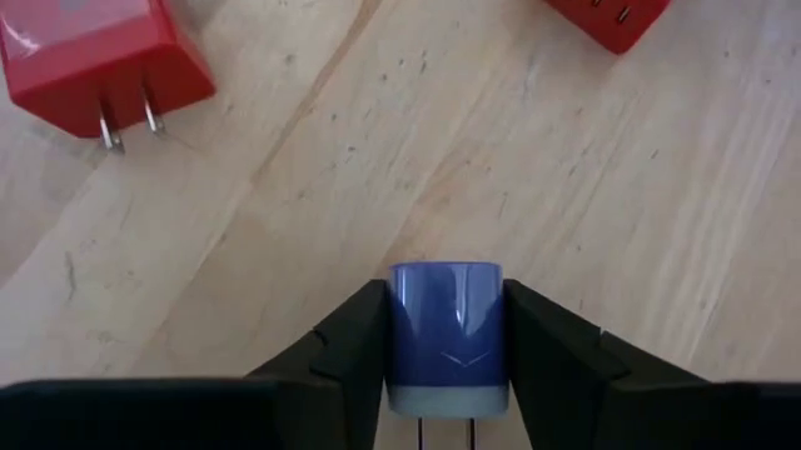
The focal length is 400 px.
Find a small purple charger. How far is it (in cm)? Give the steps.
Position in the image: (447, 330)
Endpoints: (448, 263), (448, 418)
Apparent size = 418 − 263 = 155 px
Physical size ≈ 3.3 cm
Depth = focal length × physical size / apparent size = 400 × 3.3 / 155 = 8.5 cm
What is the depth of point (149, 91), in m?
0.12
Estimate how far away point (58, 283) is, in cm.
11.9
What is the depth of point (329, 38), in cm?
13.9
